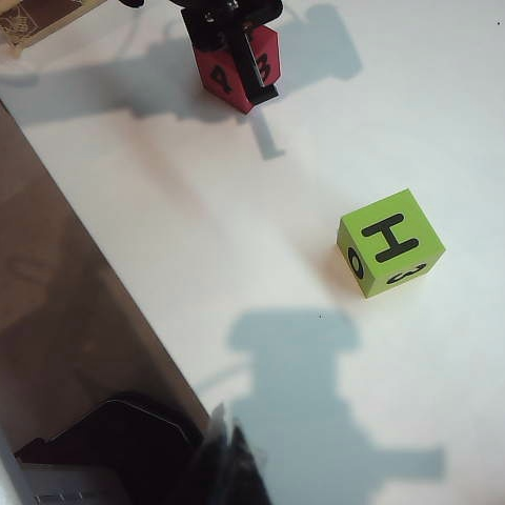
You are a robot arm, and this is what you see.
Is the red block at pixel (x=217, y=67) positioned to the left or right of the gripper in this frame?
Left.
Is the pointing axis of your fingers within 5 centimeters of the green block at pixel (x=389, y=244)?
No.
How far forward must the end effector still travel before its fingertips come level with the red block at pixel (x=217, y=67), in cm?
34 centimeters.
Still short of the green block at pixel (x=389, y=244) after the jaws advance 10 centimeters straight ahead?
Yes.
